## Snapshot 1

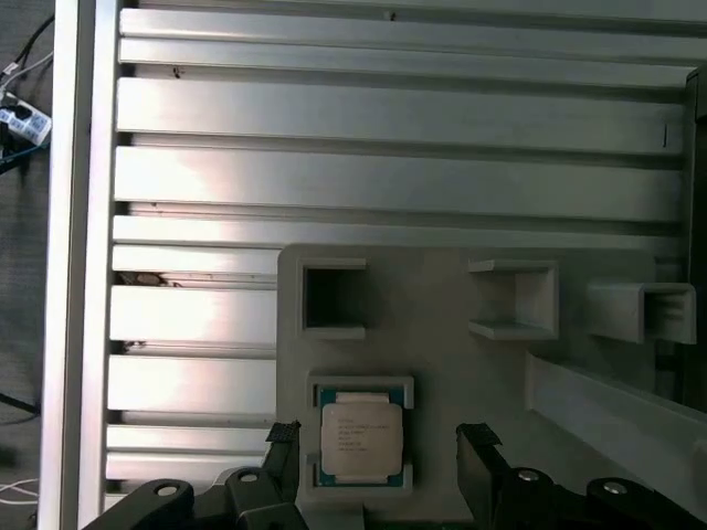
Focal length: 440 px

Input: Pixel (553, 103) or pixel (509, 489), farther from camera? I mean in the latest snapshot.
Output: Pixel (553, 103)
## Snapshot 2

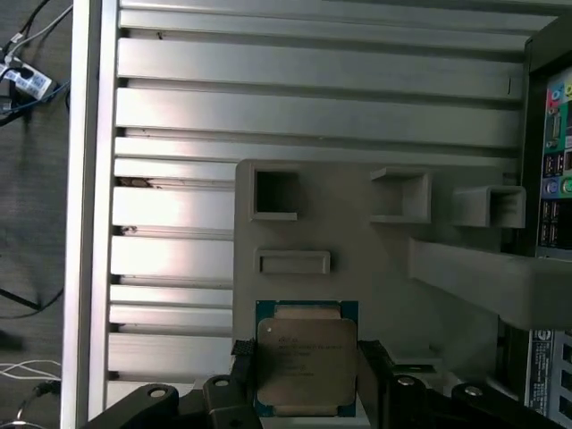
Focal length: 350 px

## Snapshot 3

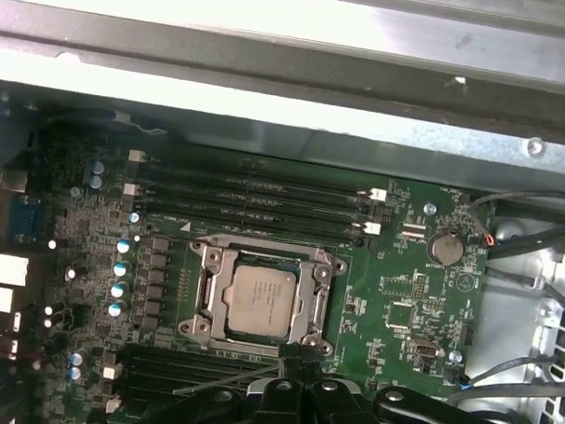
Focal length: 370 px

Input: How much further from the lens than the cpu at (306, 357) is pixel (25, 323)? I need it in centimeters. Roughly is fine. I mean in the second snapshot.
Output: About 95 cm
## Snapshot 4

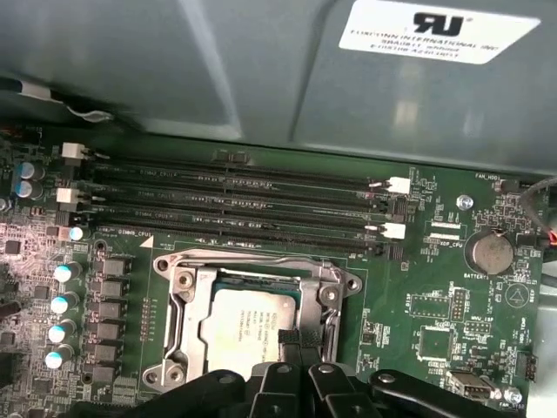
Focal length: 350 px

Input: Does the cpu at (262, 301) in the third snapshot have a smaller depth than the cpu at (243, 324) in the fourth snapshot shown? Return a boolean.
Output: False
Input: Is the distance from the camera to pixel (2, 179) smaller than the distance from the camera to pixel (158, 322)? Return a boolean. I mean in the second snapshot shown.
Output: False
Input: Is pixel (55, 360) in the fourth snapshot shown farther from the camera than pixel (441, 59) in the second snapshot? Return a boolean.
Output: False
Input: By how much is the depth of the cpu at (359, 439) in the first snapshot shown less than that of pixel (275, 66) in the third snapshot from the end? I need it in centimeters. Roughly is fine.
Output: 5 cm
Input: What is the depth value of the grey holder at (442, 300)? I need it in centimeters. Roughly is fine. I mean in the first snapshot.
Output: About 25 cm
